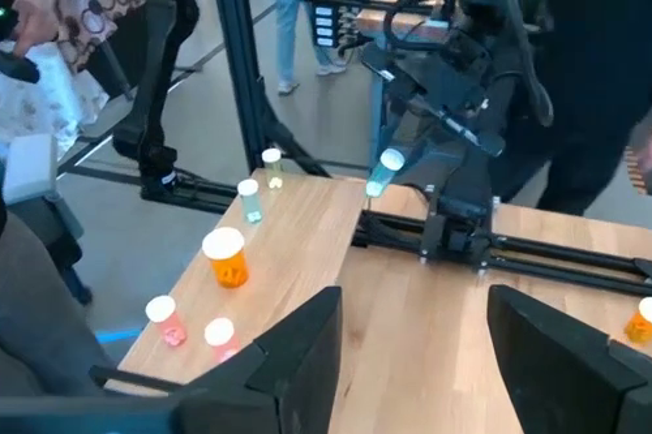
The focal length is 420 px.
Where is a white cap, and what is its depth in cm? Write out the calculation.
Location: (224, 241)
Opposite edges: (203, 252), (241, 234)
Apparent size = sqrt((241 - 203)^2 + (252 - 234)^2) = 42 px
Actual size: about 4.7 cm
Depth = focal length * actual size / apparent size = 420 * 4.7 / 42 = 47.0 cm
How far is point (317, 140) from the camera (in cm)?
252.2
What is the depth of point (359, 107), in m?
2.830
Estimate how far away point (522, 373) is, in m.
0.086
